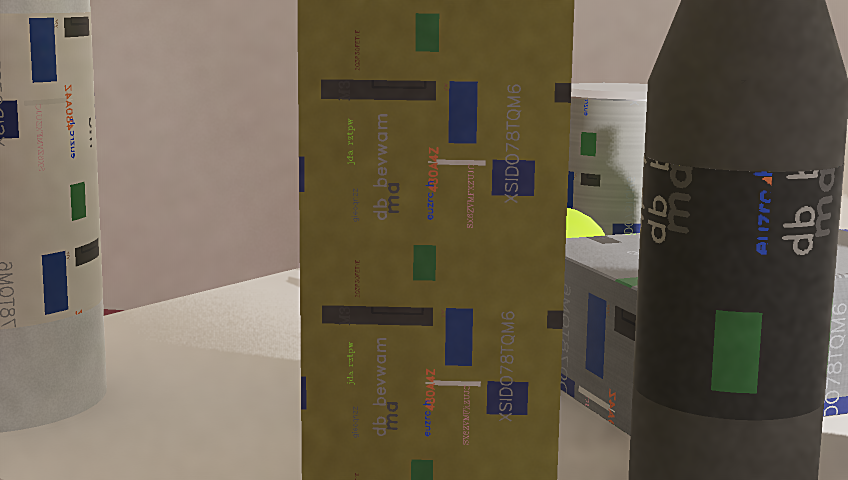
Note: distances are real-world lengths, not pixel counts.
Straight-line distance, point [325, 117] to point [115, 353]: 29.1 cm.
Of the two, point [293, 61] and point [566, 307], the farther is point [293, 61].
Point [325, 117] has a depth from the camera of 30.0 cm.
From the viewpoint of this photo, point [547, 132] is 29.8 cm away.
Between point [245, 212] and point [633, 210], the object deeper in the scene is point [245, 212].
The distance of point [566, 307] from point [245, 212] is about 357.2 cm.
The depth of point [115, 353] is 55.4 cm.
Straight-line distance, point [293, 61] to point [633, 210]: 327.7 cm.
